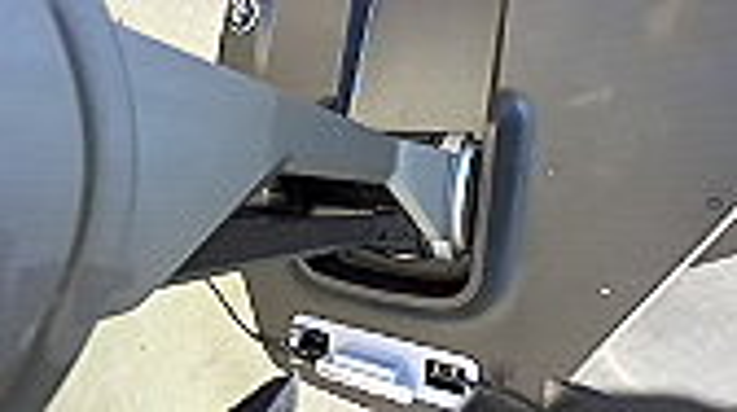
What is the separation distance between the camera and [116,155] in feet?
0.319

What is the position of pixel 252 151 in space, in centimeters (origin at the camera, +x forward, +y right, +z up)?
(14.2, -4.1, 2.0)

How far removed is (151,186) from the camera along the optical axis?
109 mm

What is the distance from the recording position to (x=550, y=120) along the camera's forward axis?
14.80 inches

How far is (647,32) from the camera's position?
35.4 cm

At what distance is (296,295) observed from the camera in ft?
1.636

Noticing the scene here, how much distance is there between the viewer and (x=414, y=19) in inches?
20.01

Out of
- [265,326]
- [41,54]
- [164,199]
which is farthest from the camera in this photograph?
[265,326]

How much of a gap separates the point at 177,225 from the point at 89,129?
3.7 centimetres

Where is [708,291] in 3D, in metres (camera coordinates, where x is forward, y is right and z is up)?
(0.526, 0.453, -0.114)

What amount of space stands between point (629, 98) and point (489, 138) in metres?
0.130

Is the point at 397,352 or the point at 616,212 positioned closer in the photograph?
the point at 616,212

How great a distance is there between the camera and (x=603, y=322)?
13.43 inches

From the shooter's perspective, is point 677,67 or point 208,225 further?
point 677,67

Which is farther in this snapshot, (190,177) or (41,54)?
(190,177)

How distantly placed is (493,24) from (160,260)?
44.7 cm

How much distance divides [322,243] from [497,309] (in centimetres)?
23.0

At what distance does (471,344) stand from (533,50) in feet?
0.969

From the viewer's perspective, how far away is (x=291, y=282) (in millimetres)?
502

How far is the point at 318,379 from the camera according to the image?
0.464m

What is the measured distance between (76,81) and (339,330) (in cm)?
41.3

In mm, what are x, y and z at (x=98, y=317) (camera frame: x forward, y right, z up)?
(108, -73, -31)

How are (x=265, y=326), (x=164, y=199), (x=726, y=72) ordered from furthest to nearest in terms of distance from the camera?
1. (x=265, y=326)
2. (x=726, y=72)
3. (x=164, y=199)
